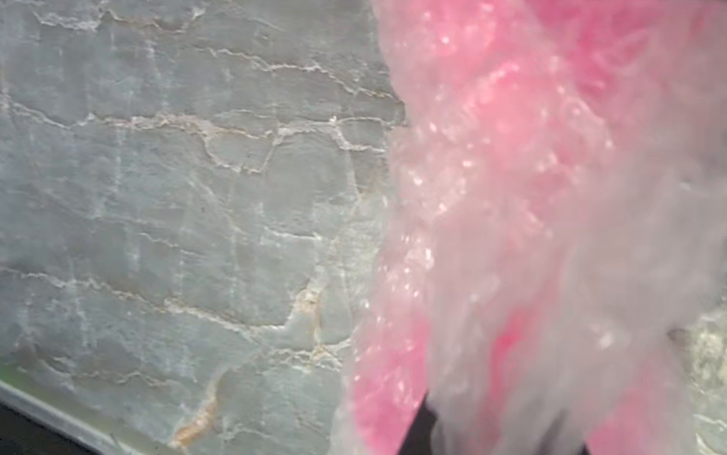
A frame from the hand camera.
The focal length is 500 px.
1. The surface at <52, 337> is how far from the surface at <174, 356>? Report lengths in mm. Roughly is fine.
67 mm
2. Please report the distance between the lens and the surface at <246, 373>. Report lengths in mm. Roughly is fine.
226 mm
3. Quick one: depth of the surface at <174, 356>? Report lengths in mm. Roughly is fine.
243 mm
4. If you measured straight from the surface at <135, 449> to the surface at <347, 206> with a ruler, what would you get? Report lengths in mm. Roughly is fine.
150 mm
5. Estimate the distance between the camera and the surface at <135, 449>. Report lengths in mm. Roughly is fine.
265 mm
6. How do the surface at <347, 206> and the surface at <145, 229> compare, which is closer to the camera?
the surface at <347, 206>
